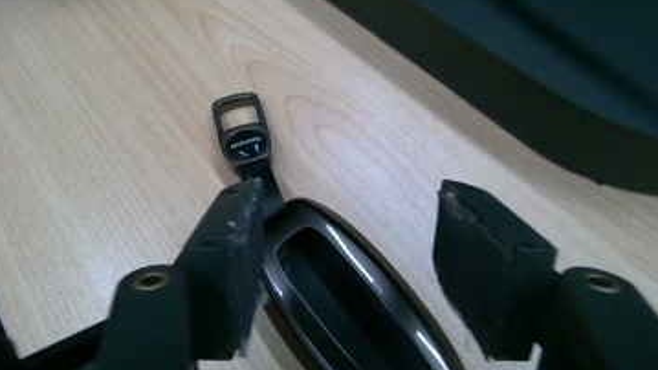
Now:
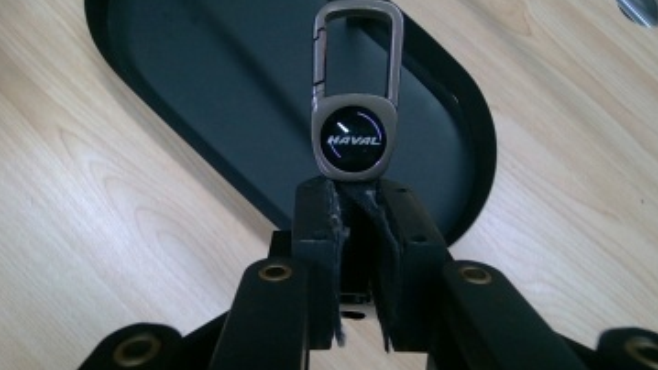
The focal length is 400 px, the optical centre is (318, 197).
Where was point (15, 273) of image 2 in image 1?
[101, 165]
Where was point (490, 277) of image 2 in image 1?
on the gripper
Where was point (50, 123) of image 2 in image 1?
[190, 8]
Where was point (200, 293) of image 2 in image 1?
[381, 213]
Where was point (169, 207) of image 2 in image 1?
[335, 97]
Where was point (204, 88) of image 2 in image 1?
out of view
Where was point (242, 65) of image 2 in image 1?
out of view
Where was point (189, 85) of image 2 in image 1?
out of view
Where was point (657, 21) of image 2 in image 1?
out of view
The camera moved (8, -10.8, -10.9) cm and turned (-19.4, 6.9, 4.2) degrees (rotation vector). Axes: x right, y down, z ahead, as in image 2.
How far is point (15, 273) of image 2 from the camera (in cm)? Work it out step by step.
Match in image 1: (101, 165)
Lens distortion: small
With the camera's turn undone = (101, 165) rotated by (19.4, -6.9, -4.2) degrees = (3, 32)
Shift in y = 32 - 273 = -241 px
Pixels from centre = 32 - 197 = -165 px
Depth = (focal length * move down - pixels from centre * move ahead) / shift = (400 * (-10.8) - (-165) * (-10.9)) / (-241) = (-4320 - 1798.5) / (-241) = -6118.5 / (-241) = 25.4 cm
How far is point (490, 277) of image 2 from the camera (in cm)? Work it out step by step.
Match in image 1: it moves with the camera, so can't triangulate
Depth: about 7.3 cm
